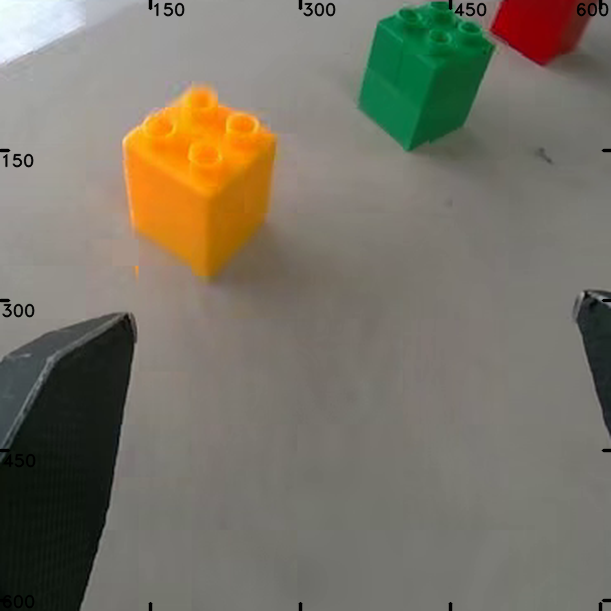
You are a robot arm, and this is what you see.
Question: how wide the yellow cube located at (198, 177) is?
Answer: 50 mm

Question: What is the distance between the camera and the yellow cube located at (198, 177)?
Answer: 176 mm

